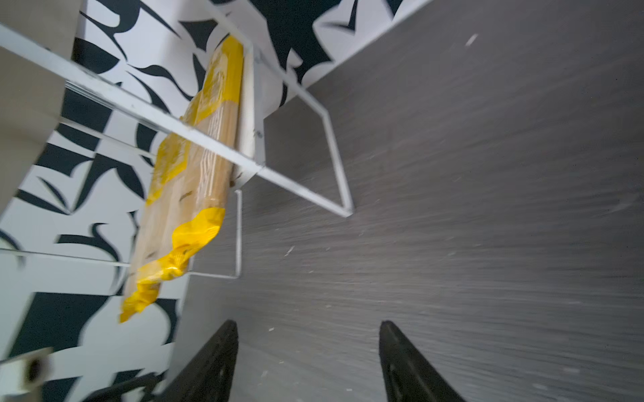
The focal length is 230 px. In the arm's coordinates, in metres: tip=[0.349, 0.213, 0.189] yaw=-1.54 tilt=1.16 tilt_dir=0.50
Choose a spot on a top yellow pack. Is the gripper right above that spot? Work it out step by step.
Top yellow pack: at (184, 212)
Going straight down, the gripper lands at: (444, 330)
Error right in the image: about -0.147 m
Error up in the image: about 0.097 m
Image right, in the arm's axes = (cos(yaw), sin(yaw)) = (cos(-1.54), sin(-1.54)) = (0.031, -1.000)
Image up, in the arm's axes = (-sin(yaw), cos(yaw)) = (1.000, 0.031)
Move = error right * image right + error up * image up = -0.147 * (0.031, -1.000) + 0.097 * (1.000, 0.031) = (0.092, 0.150) m
New position = tip + move = (0.349, 0.213) + (0.092, 0.150) = (0.441, 0.363) m
Distance to move = sqrt(0.092^2 + 0.150^2) = 0.176 m
Lined up (within 0.02 m)? 0.176 >= 0.02, so no
